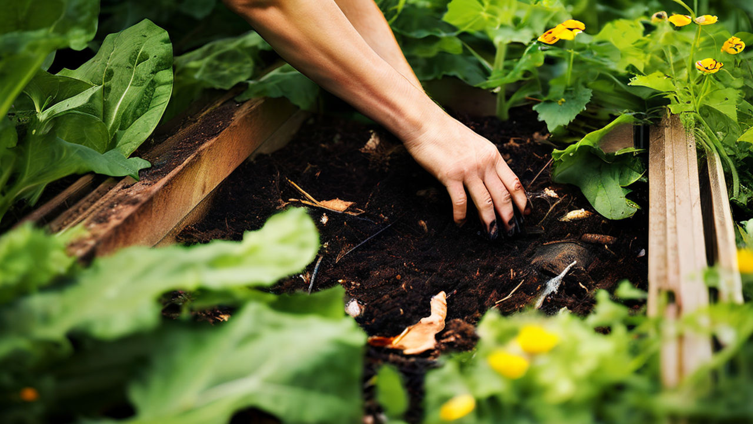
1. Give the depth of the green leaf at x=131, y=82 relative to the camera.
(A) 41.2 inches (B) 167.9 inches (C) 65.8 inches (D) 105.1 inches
A
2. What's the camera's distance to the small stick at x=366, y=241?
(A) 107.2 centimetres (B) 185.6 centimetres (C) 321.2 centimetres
A
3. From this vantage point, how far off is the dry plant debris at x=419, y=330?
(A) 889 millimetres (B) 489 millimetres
A
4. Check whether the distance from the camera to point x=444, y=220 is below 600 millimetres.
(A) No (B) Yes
A
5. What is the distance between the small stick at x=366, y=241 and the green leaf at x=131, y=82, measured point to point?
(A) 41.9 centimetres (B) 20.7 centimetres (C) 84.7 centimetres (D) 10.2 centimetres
A
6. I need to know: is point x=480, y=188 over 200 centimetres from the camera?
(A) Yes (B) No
B
